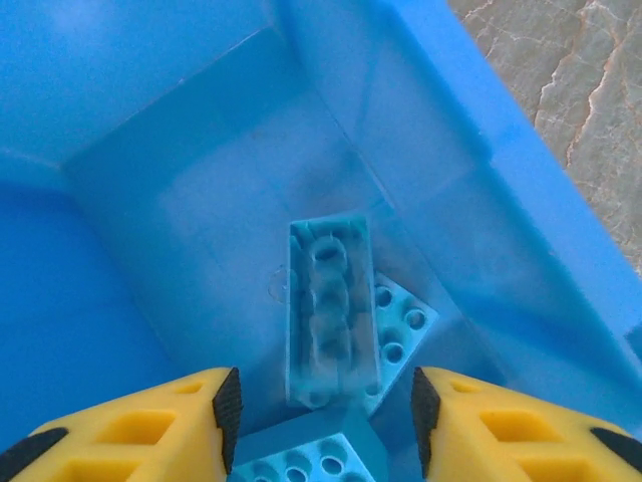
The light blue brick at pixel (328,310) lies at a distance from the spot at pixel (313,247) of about 2.5 cm.
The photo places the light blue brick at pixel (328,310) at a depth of 15.2 cm.
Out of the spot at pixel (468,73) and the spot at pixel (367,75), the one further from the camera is the spot at pixel (367,75).
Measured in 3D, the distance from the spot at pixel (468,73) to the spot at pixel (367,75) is 4.2 cm.
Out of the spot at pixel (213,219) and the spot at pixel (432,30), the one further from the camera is the spot at pixel (213,219).
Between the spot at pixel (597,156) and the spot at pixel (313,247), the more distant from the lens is the spot at pixel (597,156).
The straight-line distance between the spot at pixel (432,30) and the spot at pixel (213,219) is 13.8 cm.
